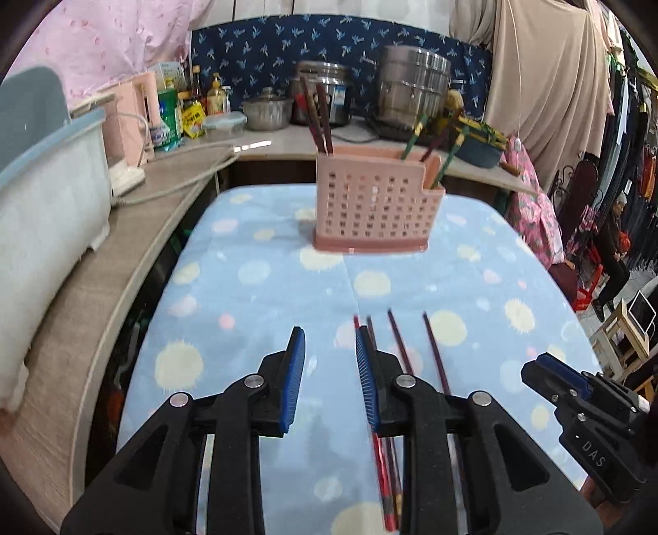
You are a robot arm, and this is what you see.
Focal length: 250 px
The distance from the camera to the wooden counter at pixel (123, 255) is 0.243 metres.
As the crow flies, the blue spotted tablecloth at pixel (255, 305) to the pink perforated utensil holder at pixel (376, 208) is 0.199 metres.
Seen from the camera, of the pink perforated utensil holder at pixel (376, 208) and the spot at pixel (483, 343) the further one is the pink perforated utensil holder at pixel (376, 208).
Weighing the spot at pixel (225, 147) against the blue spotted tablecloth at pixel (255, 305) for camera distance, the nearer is the blue spotted tablecloth at pixel (255, 305).
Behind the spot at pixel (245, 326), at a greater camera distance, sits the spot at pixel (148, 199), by 0.077 metres.
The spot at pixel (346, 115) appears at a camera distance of 0.850 metres.
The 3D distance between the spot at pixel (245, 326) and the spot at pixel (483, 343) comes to 0.289 metres.
